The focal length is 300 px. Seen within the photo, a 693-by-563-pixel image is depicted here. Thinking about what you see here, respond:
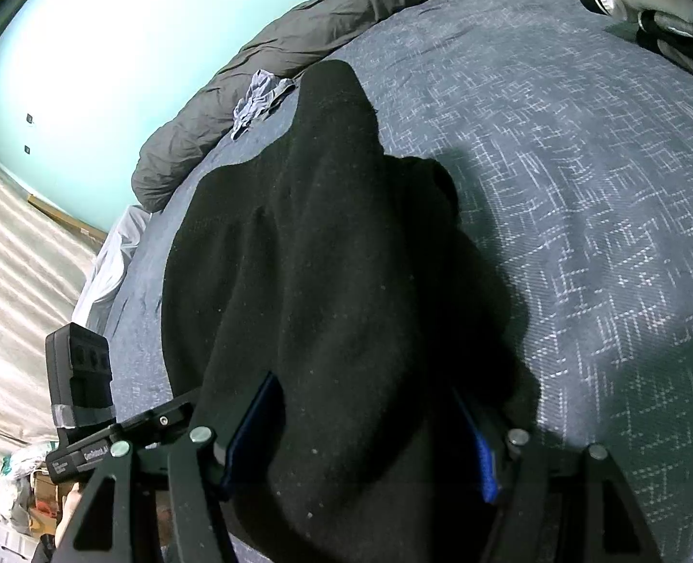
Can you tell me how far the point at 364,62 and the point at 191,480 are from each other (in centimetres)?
54.8

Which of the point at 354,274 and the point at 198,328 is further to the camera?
the point at 198,328

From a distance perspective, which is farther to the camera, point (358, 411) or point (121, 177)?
point (121, 177)

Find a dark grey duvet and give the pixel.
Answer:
(228, 89)

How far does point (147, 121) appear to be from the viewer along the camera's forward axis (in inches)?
38.84

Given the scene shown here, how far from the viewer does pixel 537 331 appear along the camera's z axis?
3.75 inches

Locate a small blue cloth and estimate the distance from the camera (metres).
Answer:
(258, 103), 0.628 metres

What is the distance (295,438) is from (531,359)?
8.8cm

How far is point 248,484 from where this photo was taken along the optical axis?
0.07m

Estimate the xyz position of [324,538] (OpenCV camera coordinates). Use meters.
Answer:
(-0.007, 0.073, 0.061)

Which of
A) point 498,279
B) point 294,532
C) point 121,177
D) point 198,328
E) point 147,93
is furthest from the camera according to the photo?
point 121,177

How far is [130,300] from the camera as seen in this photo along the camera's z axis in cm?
70.8

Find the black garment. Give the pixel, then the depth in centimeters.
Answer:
(320, 269), 9.2 centimeters

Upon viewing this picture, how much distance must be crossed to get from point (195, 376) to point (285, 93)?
26.66 inches

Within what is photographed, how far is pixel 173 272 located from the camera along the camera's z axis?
18.4 cm

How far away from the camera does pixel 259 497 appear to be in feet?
0.24

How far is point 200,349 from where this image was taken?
169mm

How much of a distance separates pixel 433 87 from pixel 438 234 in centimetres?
20.0

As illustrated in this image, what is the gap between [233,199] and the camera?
180 millimetres

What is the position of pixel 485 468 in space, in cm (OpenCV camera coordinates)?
(3.7, 5.0, 6.2)
